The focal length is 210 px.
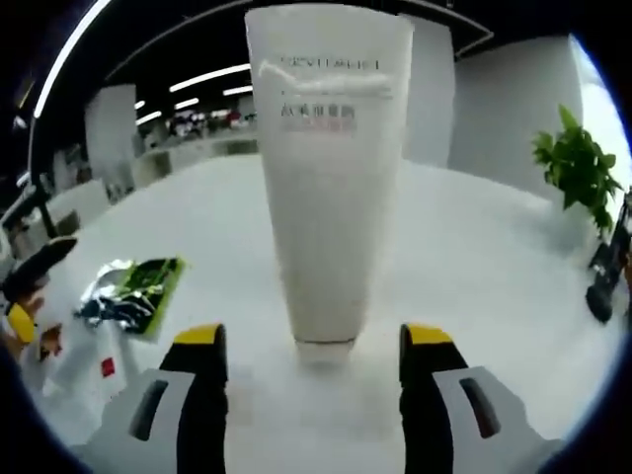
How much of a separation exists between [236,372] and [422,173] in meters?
0.732

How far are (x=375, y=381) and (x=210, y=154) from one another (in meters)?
2.800

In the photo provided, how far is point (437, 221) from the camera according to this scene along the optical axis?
0.316m

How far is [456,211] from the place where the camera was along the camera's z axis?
1.182 ft

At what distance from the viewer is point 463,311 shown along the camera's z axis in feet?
0.513

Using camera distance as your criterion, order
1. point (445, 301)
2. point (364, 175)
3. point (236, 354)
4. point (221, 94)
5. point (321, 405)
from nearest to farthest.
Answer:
point (364, 175) < point (321, 405) < point (236, 354) < point (445, 301) < point (221, 94)

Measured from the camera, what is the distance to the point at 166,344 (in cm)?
12.5

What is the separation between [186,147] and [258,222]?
2.758m

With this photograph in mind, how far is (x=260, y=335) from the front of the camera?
0.147 metres

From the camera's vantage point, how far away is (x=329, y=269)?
84 mm

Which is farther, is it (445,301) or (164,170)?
(164,170)

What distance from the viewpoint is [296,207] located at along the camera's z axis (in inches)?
2.80

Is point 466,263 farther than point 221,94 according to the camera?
No

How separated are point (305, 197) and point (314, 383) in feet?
0.394

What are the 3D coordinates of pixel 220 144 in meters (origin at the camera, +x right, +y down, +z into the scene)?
(-1.236, -1.204, 2.394)

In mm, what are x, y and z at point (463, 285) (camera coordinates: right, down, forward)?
(166, 56, 186)

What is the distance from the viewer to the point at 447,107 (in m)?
1.785
